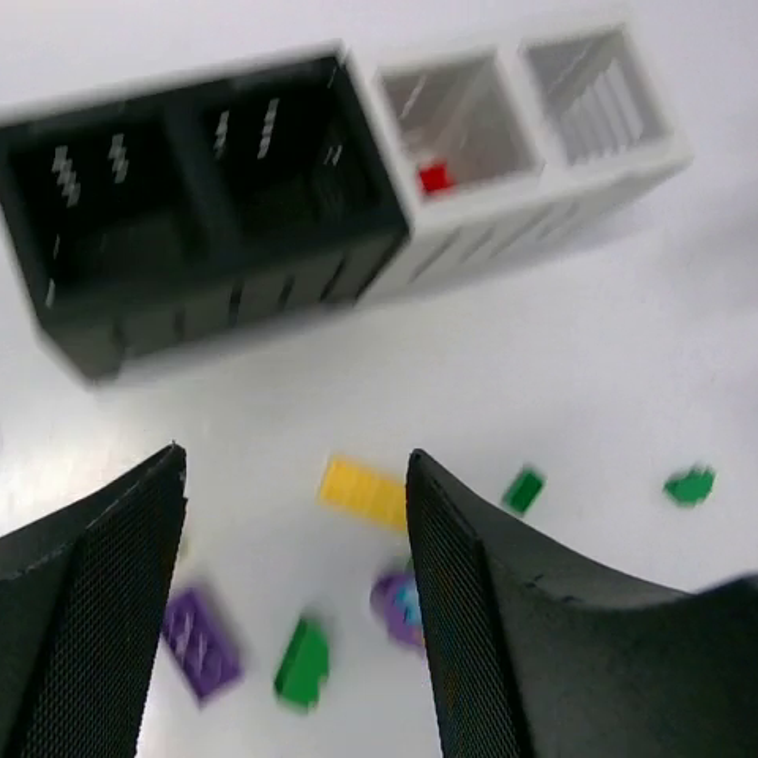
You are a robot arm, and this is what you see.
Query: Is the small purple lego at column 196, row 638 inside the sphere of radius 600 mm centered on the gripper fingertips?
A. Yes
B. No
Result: A
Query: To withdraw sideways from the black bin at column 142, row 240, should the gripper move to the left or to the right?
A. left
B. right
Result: B
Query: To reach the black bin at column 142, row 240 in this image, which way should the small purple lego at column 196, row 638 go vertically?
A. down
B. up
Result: B
